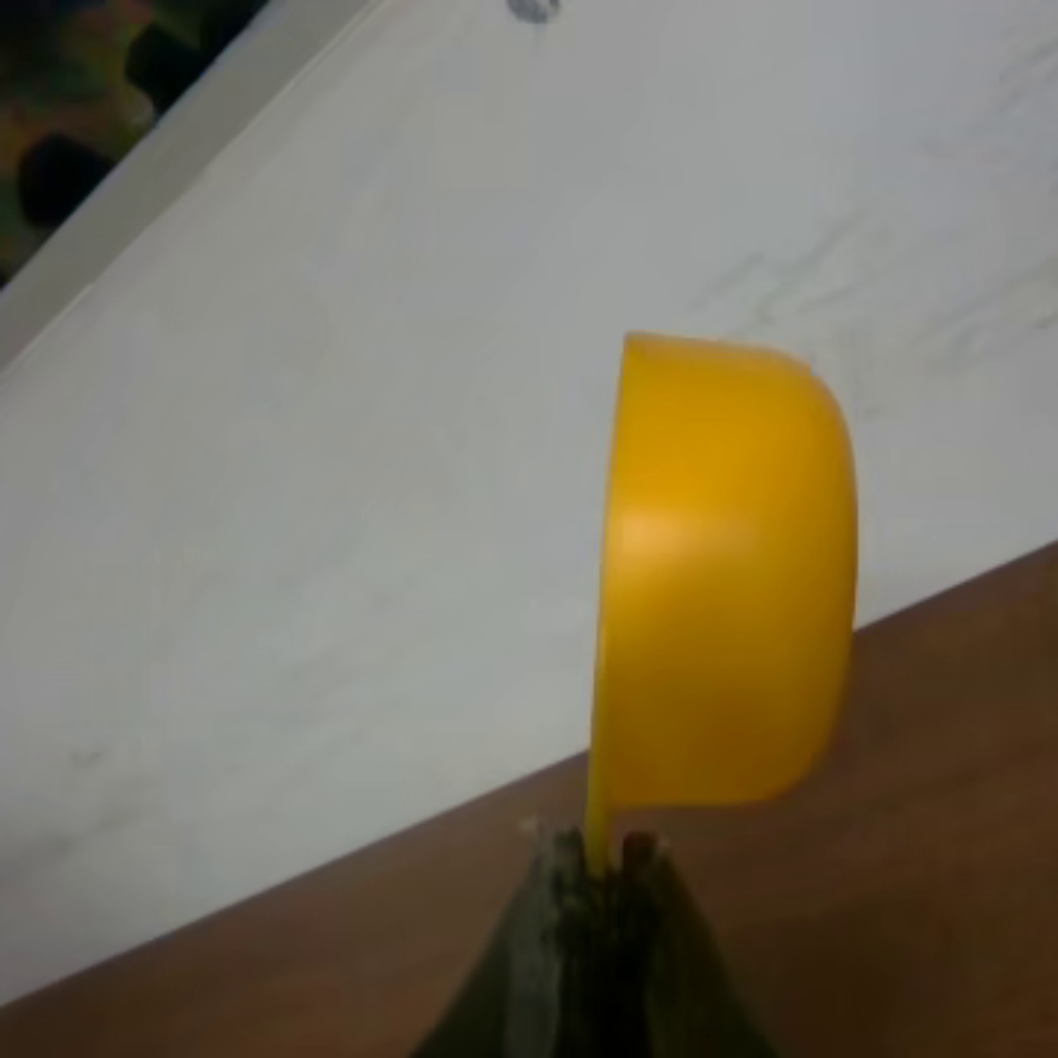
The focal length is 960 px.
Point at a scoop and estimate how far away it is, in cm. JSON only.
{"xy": [730, 515], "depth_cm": 9.5}
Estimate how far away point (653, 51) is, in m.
0.342
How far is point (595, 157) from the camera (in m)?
0.366
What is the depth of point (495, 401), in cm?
43.6
